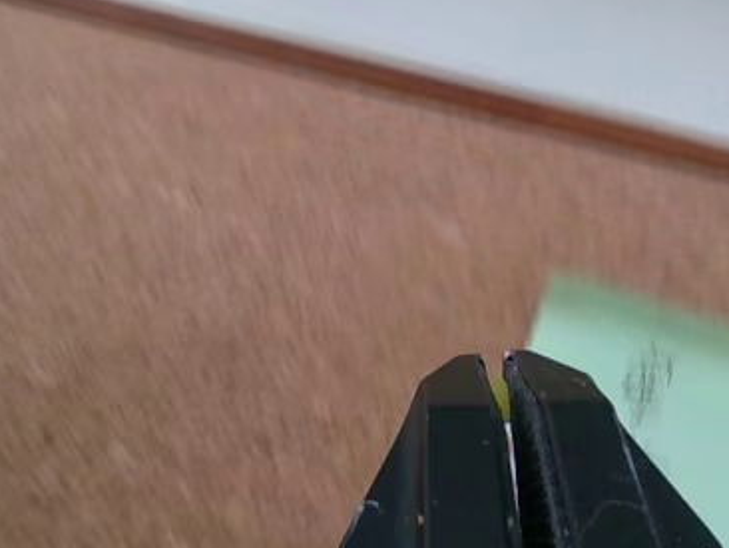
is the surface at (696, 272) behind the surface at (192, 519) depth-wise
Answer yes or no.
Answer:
Yes
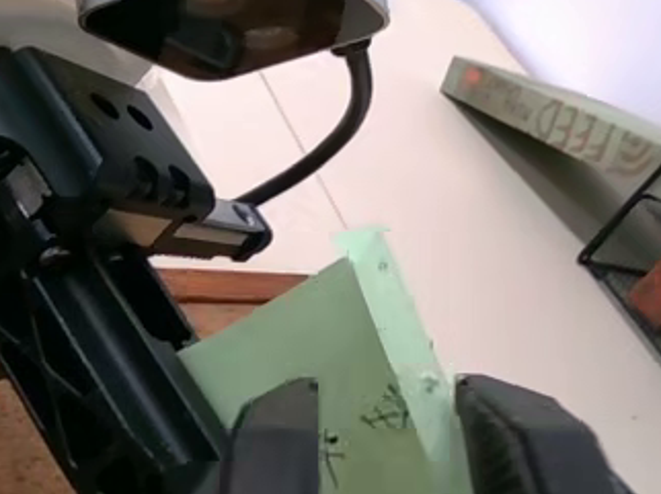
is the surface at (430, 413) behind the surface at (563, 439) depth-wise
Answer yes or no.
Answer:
Yes
